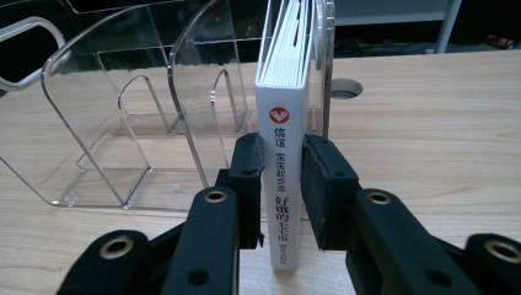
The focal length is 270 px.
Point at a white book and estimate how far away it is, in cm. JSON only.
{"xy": [283, 105], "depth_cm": 8.7}
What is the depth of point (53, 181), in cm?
25.4
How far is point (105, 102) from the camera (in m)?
0.20
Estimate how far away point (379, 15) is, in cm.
152.0
